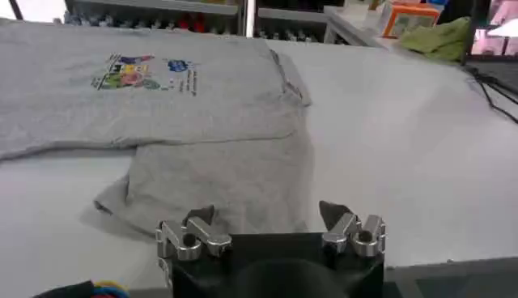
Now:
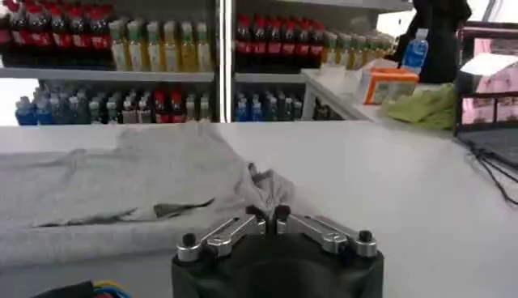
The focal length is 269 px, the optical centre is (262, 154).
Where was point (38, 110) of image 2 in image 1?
hidden
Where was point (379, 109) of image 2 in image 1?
[396, 42]
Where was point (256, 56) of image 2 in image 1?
out of view
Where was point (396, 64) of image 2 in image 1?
[418, 0]
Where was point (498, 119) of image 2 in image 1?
[507, 53]
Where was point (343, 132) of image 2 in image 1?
[360, 54]
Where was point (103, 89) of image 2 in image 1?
[128, 18]
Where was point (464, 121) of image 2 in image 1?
[473, 52]
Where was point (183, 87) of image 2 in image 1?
[205, 22]
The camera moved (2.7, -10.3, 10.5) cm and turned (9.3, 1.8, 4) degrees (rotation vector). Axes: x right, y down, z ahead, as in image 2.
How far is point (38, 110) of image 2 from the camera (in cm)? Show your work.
In image 1: hidden, so can't triangulate
Depth ≈ 118.7 cm
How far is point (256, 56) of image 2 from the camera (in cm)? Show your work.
In image 1: out of view, so can't triangulate
Depth ≈ 128.1 cm
